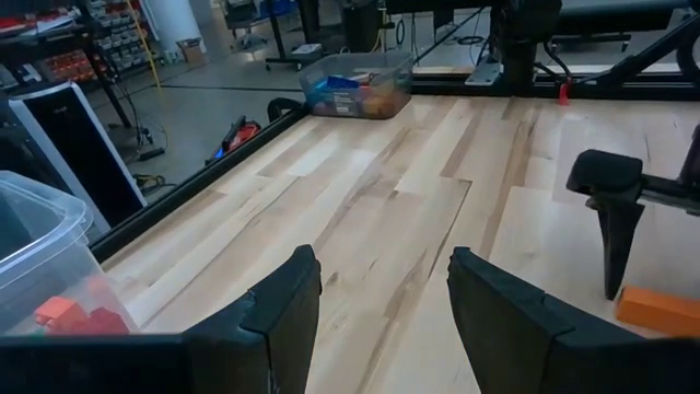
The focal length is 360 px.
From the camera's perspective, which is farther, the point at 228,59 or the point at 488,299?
the point at 228,59

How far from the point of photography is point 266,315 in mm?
65

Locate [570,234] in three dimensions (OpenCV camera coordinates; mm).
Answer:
(207, 33, 335)

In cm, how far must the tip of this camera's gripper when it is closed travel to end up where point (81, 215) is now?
20.4

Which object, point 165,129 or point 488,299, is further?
point 165,129

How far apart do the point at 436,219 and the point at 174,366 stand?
1.203ft

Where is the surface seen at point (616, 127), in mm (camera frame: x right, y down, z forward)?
(361, -100, 480)

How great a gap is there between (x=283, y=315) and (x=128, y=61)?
565.2cm

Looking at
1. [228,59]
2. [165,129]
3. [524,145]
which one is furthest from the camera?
[228,59]

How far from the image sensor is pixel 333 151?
1.830ft

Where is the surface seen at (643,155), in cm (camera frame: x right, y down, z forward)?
(34.7, -5.3, 41.9)

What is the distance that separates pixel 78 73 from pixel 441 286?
175.14 inches

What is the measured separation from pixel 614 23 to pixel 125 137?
349.1cm

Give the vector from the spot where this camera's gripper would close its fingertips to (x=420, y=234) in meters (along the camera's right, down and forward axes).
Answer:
(0.060, 0.017, 0.260)

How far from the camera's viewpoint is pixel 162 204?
1.565ft

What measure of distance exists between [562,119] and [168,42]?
581.3 cm

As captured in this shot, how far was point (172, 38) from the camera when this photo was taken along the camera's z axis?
5036 millimetres

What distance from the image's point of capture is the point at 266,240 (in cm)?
40.2

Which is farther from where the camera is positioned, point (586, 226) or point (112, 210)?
point (112, 210)

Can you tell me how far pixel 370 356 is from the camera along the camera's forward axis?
0.878 ft

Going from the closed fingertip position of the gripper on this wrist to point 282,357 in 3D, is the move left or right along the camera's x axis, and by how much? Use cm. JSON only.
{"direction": "left", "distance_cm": 2.3}

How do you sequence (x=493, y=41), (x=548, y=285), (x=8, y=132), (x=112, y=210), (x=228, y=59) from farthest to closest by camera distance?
(x=228, y=59)
(x=8, y=132)
(x=112, y=210)
(x=493, y=41)
(x=548, y=285)

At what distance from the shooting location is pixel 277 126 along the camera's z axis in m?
0.64

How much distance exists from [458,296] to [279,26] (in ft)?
16.95

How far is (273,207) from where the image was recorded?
45.5cm

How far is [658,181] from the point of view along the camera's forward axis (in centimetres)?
24.9

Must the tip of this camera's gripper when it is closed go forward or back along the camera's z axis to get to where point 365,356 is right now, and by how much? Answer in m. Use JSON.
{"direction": "forward", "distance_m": 0.159}
